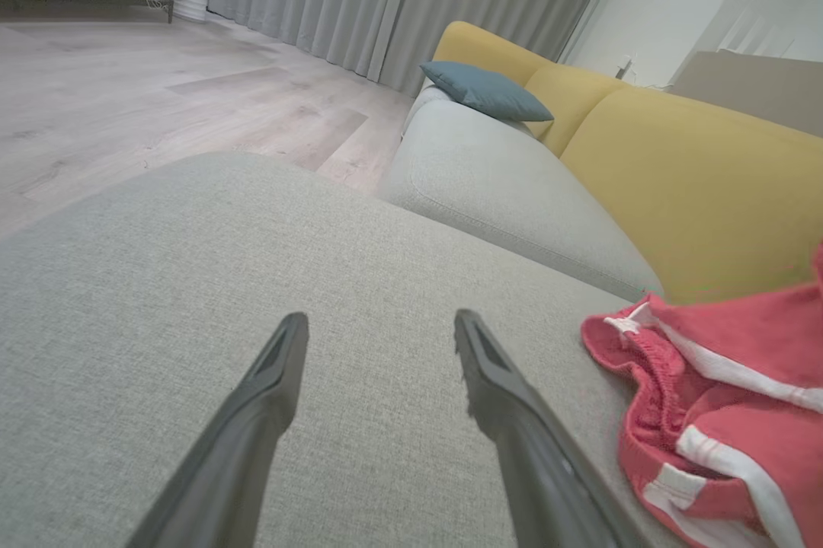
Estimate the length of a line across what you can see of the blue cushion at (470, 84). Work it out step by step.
Real size ≈ 64.1 cm
Opposite edges: (423, 64), (552, 119)
Size in the image = √((552 − 423)² + (119 − 64)²) = 140 px
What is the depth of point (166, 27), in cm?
225.9
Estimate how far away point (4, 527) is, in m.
0.127
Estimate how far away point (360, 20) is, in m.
3.129
